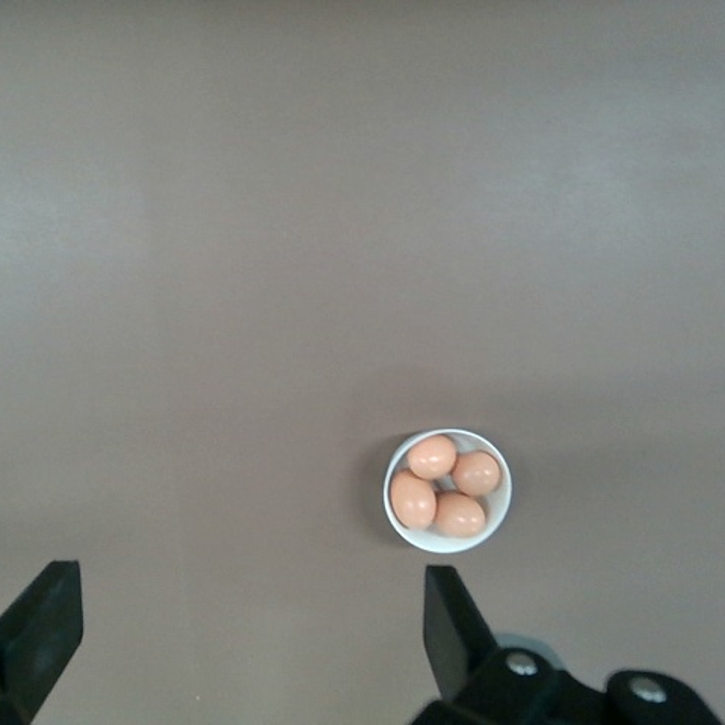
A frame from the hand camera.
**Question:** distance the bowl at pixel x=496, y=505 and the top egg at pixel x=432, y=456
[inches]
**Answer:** 3.2 in

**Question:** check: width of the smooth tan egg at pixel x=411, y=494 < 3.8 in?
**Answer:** yes

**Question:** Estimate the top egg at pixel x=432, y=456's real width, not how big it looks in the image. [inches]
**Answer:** 1.9 in

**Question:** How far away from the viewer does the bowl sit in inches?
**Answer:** 21.5 in

